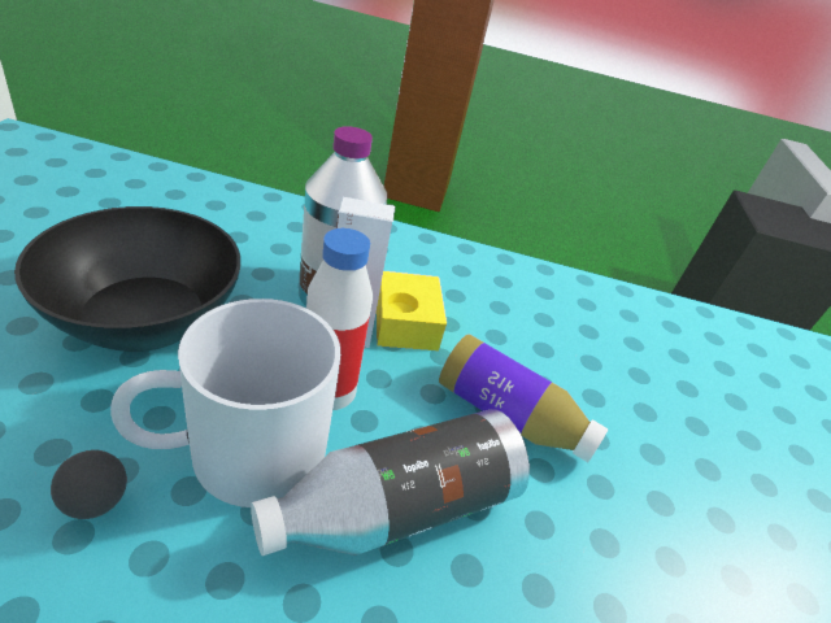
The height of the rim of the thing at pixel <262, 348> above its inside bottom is 3.9 inches.
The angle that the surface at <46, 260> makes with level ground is 66 degrees.
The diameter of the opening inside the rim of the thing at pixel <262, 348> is 3.4 inches.
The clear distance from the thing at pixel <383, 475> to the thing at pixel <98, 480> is 3.1 inches.
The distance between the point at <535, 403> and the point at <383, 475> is 5.8 inches.
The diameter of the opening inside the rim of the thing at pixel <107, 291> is 6.1 inches.
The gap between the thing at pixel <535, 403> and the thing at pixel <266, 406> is 4.0 inches.
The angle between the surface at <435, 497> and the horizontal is 53 degrees.
